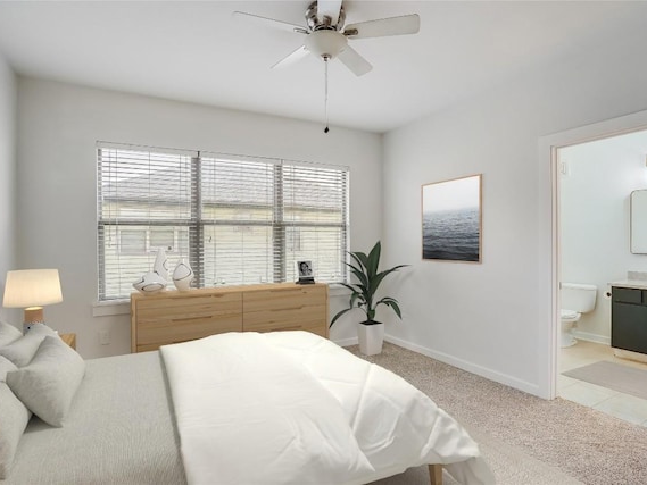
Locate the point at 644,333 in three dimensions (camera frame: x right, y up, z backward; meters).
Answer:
(3.12, -0.88, -3.70)

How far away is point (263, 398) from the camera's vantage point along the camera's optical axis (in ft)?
5.23

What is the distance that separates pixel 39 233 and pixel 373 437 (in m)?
3.11

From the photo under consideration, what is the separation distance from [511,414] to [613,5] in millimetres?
2648

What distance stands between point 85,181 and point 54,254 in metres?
0.67

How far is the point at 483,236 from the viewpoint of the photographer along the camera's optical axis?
11.5 ft

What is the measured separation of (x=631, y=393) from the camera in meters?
3.05

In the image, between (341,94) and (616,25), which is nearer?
(616,25)

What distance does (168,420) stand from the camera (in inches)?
60.2

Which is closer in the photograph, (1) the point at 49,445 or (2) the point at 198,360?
(1) the point at 49,445

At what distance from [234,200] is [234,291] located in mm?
991

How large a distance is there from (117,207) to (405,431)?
3094mm

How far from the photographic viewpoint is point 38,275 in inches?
102

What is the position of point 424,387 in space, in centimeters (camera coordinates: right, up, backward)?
(85, -122, -322)

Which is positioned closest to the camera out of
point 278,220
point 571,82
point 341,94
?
point 571,82

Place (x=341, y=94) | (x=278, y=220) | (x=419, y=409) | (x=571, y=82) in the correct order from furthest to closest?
(x=278, y=220) > (x=341, y=94) > (x=571, y=82) > (x=419, y=409)

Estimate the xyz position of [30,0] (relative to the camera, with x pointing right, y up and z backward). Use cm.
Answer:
(-161, 133, -214)

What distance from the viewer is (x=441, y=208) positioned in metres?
3.92

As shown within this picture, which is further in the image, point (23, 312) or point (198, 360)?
point (23, 312)

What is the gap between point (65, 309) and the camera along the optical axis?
129 inches

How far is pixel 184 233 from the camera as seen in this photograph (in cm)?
377

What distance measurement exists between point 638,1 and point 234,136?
3224 millimetres

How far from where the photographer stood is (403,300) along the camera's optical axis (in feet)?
14.5
